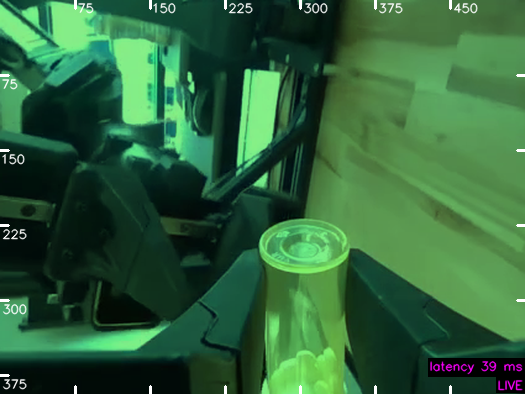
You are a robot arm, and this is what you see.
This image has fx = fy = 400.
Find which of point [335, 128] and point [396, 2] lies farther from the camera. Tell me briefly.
I think point [335, 128].

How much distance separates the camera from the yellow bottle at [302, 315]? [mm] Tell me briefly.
Around 95 mm.

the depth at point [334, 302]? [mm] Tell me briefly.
Somewhere near 96 mm.

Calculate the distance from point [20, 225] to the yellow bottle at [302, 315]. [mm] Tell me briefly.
It's about 139 mm.

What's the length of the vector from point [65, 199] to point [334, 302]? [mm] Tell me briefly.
Roughly 132 mm in a straight line.

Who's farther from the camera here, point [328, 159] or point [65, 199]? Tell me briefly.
It's point [328, 159].

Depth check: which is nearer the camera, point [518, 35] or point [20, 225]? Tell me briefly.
Point [20, 225] is closest.

